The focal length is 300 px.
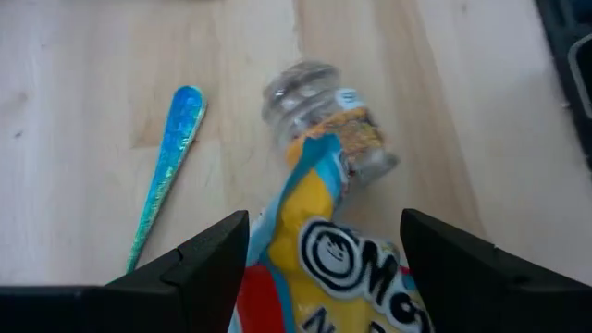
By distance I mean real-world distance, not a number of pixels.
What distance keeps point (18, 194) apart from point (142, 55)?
91mm

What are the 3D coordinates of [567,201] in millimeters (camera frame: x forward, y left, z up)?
(150, -136, -16)

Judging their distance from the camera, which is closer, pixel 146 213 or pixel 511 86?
pixel 146 213

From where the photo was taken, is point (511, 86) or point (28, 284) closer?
point (28, 284)

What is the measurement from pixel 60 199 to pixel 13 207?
2.1cm

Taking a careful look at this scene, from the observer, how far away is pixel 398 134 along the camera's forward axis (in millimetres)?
154

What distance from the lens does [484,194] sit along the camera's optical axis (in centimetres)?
14.9

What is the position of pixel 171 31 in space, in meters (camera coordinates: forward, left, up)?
(0.162, 0.069, 0.075)

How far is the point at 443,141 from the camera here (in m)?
0.154

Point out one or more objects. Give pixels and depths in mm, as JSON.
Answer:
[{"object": "blue-handled spoon", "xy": [171, 171], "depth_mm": 143}, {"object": "ramen packet", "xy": [323, 272], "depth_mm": 87}, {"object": "spice jar", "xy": [329, 120], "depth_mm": 112}]

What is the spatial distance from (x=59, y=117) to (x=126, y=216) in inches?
2.51

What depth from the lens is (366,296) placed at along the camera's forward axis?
3.31 inches

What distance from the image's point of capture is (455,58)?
16.4 centimetres

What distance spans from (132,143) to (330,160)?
0.104 metres

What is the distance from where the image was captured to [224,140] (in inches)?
5.92

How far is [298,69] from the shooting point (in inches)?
4.79

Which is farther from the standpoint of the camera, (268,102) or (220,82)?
(220,82)

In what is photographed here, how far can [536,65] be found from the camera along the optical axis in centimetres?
16.4
